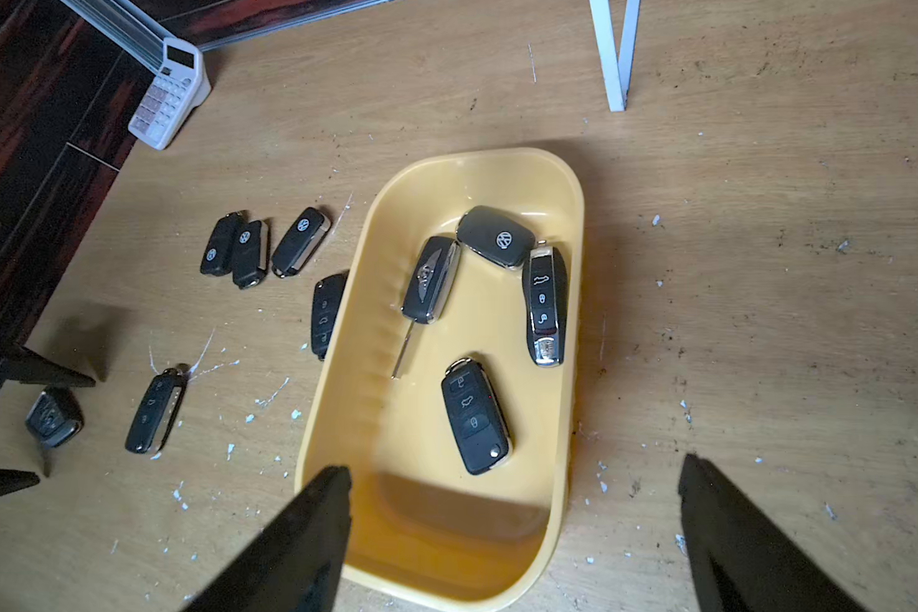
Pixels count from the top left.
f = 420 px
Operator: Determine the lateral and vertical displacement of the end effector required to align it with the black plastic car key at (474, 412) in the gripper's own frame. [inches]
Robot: left by 0.9 inches / down by 5.0 inches
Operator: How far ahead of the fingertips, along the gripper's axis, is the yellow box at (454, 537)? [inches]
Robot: 3.9 inches
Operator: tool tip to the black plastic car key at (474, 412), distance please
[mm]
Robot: 190 millimetres
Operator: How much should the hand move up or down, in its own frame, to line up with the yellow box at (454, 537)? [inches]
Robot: down by 7.3 inches
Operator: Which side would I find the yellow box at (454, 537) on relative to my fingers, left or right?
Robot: left
